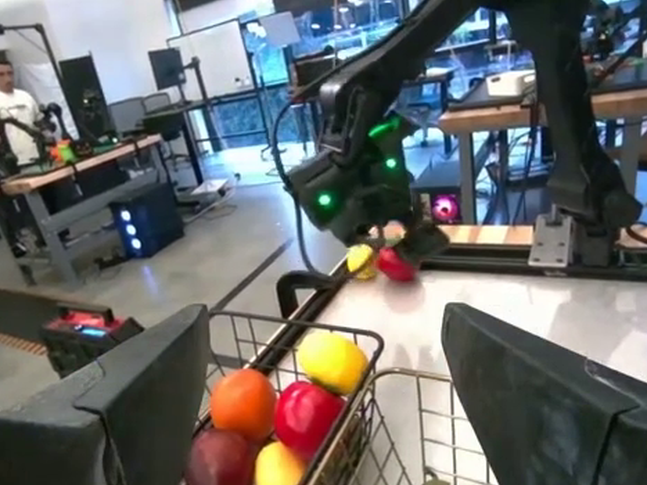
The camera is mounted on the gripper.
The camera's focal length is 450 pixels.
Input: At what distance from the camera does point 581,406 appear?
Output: 2.6 in.
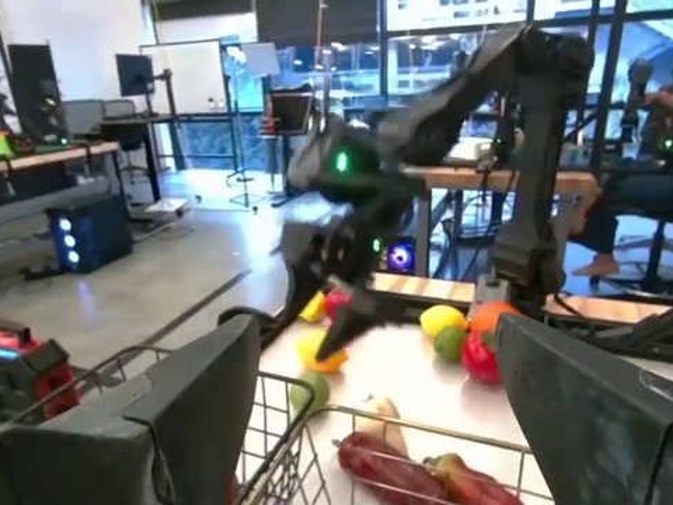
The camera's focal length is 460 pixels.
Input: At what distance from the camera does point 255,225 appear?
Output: 167.9 in.
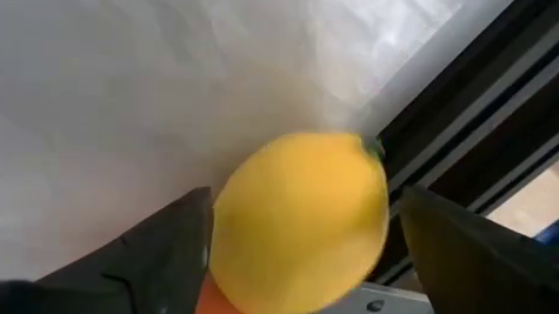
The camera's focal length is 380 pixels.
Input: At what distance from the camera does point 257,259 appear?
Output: 4.4 in.
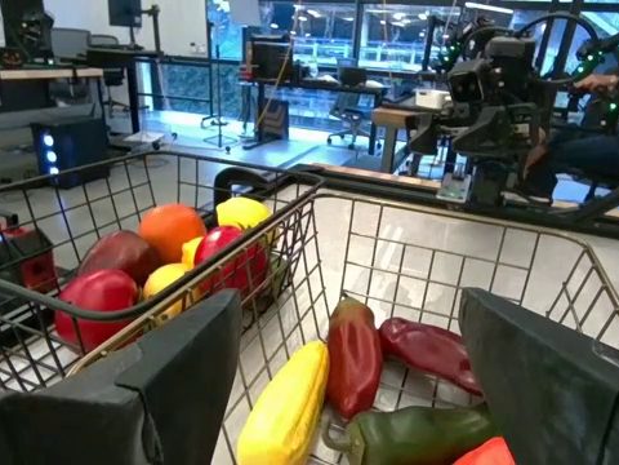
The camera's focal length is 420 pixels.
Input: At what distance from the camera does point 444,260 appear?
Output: 22.5 in.
